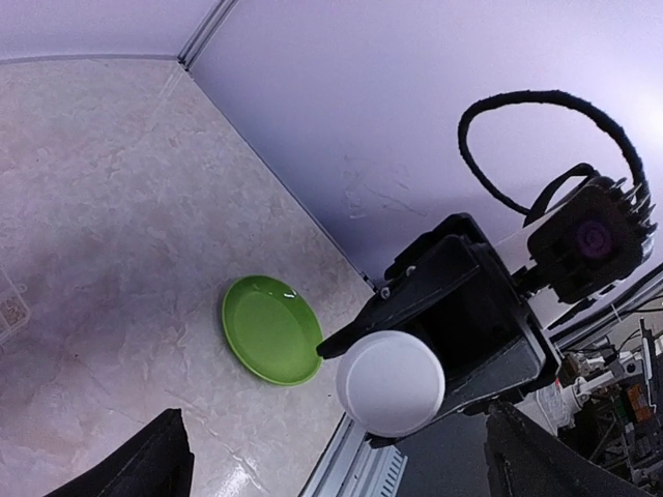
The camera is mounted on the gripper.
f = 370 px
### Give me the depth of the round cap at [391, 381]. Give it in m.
0.092

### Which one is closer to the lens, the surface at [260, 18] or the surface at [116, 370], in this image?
surface at [116, 370]

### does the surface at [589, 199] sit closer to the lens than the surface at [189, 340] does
yes

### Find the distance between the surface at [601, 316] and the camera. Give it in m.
0.596

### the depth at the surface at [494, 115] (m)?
0.574

